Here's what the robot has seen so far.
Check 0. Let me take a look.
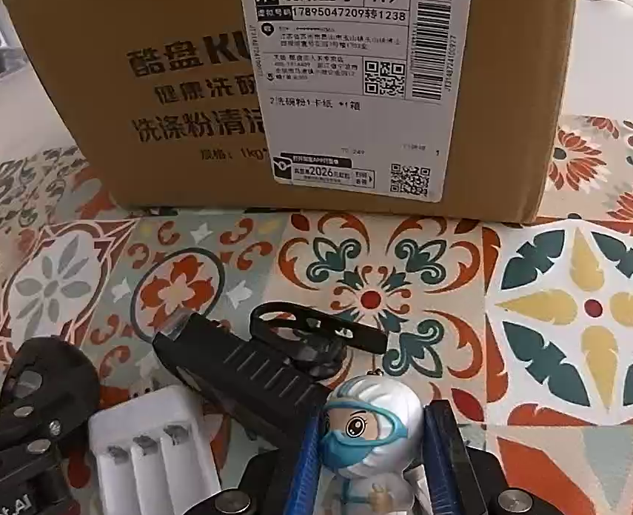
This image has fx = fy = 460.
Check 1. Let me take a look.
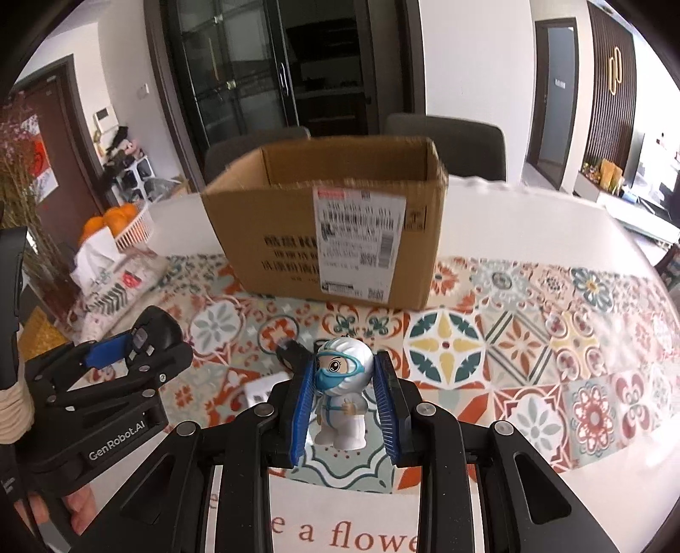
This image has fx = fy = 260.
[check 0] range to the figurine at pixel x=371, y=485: 9.9 centimetres.
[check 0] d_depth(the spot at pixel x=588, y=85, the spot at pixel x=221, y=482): 11.2 centimetres.
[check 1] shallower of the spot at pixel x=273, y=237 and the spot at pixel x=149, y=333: The spot at pixel x=149, y=333.
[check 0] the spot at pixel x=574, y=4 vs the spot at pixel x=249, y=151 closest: The spot at pixel x=574, y=4.
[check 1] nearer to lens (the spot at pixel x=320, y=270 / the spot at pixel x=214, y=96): The spot at pixel x=320, y=270.
